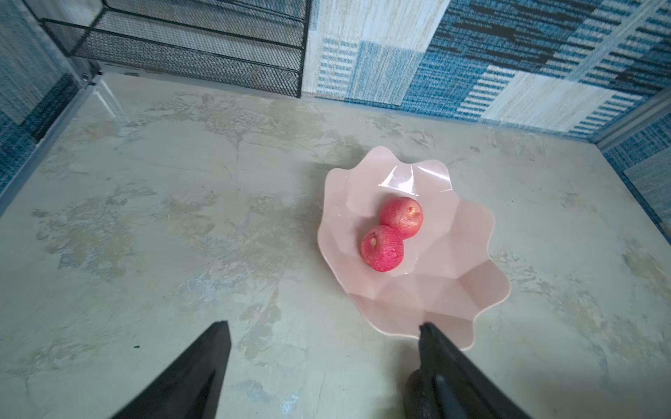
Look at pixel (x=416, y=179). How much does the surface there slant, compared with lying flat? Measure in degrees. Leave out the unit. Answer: 49
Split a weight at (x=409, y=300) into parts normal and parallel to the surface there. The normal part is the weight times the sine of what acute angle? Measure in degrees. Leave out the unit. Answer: 63
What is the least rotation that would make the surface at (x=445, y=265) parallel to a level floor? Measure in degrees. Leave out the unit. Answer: 28
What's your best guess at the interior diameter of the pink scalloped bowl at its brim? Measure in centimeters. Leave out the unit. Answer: 23.2
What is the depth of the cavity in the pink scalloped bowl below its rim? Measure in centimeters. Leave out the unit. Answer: 5.9
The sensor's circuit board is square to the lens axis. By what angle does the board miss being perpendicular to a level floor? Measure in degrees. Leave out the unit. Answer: 58
